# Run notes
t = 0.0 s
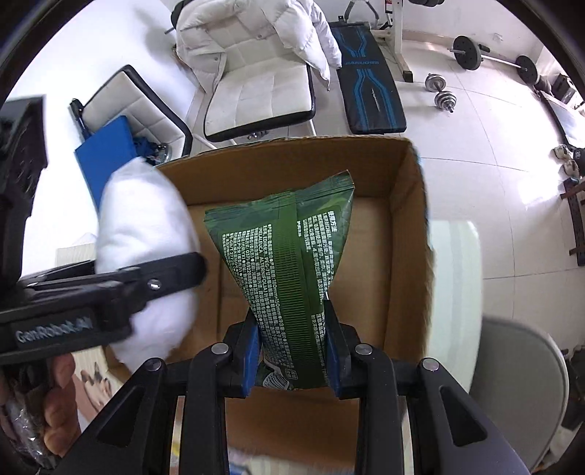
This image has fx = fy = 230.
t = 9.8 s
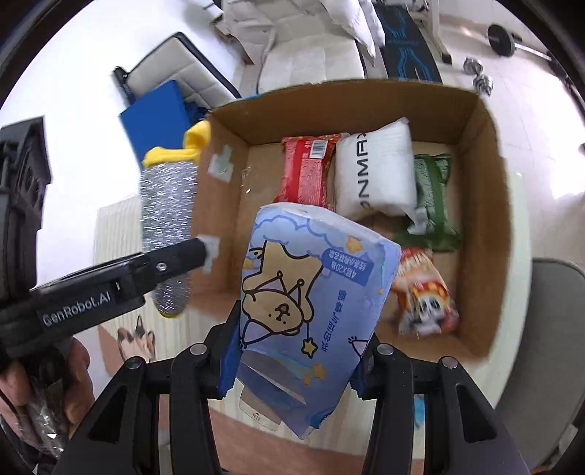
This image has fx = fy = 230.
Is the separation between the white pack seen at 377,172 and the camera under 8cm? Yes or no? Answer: no
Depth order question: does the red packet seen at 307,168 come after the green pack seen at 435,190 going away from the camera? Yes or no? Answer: yes
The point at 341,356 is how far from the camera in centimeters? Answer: 7.7cm
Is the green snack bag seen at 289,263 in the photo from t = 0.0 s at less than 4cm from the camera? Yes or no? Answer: no
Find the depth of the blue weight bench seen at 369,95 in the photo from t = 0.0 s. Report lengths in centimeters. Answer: 86.5cm
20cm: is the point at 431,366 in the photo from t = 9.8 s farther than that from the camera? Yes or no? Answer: no
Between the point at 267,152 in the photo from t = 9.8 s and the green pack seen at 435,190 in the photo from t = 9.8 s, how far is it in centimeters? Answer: 24.3cm
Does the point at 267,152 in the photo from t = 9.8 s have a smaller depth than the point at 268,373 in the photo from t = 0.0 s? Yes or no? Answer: no
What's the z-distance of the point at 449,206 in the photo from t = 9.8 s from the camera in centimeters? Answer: 22.3cm
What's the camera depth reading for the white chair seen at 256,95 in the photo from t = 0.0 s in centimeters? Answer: 68.9cm
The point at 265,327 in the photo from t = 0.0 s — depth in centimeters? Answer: 9.7cm
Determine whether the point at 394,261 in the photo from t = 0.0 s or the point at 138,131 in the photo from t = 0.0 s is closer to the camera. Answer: the point at 394,261 in the photo from t = 0.0 s
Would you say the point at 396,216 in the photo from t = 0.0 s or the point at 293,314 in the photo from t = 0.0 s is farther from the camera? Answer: the point at 396,216 in the photo from t = 0.0 s
